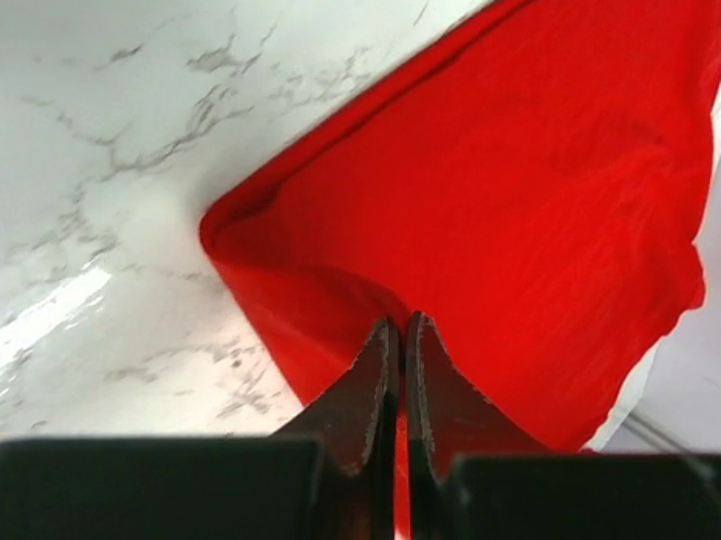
(1) How far back is the red shirt seen at x=556, y=177 relative to the spot at x=265, y=328, as seen by the camera? Use a full sentence.
Solution: With the spot at x=265, y=328 set to zero depth, the red shirt seen at x=556, y=177 sits at 4.0 inches.
